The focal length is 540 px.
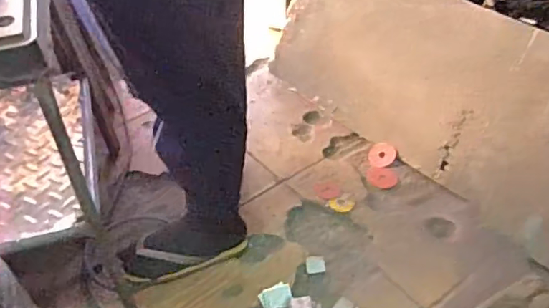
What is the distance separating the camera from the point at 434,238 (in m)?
1.087

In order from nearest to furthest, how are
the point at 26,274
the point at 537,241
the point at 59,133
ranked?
the point at 59,133 < the point at 26,274 < the point at 537,241

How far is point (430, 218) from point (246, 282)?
404mm

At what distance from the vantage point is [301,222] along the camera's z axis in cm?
109.7

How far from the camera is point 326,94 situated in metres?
1.331

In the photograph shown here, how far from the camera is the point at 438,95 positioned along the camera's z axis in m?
1.140

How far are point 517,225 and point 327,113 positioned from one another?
50.3 centimetres

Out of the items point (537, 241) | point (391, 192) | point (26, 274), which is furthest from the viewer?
point (391, 192)

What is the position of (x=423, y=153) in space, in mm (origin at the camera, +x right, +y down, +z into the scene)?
(326, -1, 1186)

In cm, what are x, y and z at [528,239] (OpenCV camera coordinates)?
(47.6, 16.0, 101.5)

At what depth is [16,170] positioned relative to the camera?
2.864 feet

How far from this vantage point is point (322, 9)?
4.220ft

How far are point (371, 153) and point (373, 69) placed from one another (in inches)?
7.59

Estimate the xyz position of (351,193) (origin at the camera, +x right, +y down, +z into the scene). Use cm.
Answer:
(15.9, 8.2, 111.9)

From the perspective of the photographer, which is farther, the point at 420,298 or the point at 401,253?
the point at 401,253

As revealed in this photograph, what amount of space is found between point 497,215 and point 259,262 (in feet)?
1.560

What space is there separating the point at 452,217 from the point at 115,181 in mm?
717

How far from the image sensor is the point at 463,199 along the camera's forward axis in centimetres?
112.9

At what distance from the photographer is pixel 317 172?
3.842ft

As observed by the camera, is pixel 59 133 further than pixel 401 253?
No

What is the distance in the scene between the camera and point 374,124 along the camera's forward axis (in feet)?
4.129

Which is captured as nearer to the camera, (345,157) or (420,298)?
(420,298)

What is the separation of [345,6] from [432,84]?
0.898 feet
